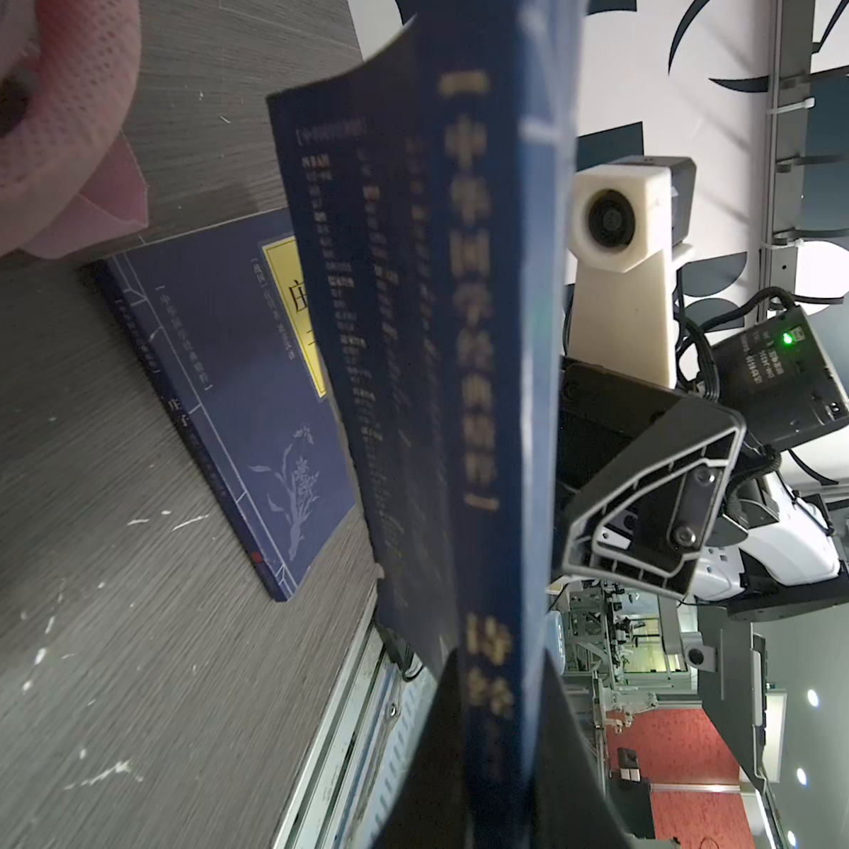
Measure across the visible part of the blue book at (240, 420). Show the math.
Physical size ≈ 18.8 cm
Endpoints: (188, 234), (290, 596)
Size in pixels = sqrt((290 - 188)^2 + (596 - 234)^2) = 376 px
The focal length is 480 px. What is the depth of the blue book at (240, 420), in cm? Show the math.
Distance from the camera = focal length * physical size / size in pixels = 480 * 18.8 / 376 = 24.0 cm
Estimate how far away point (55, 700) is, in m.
0.163
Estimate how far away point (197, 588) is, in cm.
22.4
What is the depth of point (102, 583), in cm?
18.3
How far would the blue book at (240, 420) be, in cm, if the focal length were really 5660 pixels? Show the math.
Distance from the camera = focal length * physical size / size in pixels = 5660 * 18.8 / 376 = 283.0 cm
